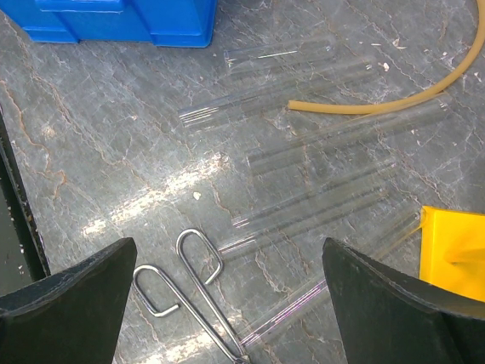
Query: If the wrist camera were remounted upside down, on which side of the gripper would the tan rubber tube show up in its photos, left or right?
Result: left
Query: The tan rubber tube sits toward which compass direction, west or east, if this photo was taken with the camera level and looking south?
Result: west
